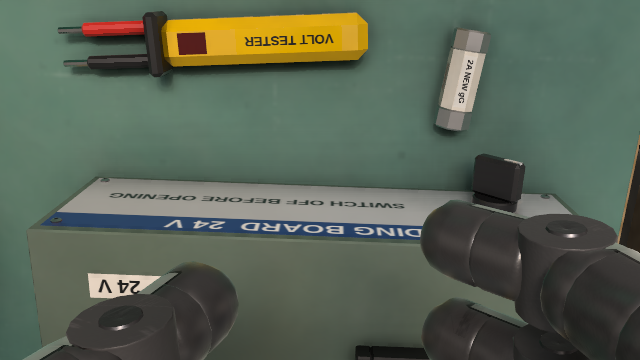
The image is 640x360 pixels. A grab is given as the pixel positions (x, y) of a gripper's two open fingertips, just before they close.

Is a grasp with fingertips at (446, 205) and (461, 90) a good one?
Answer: No

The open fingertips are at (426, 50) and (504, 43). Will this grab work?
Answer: Yes

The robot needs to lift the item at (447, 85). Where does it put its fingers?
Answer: [[423, 72], [493, 82]]

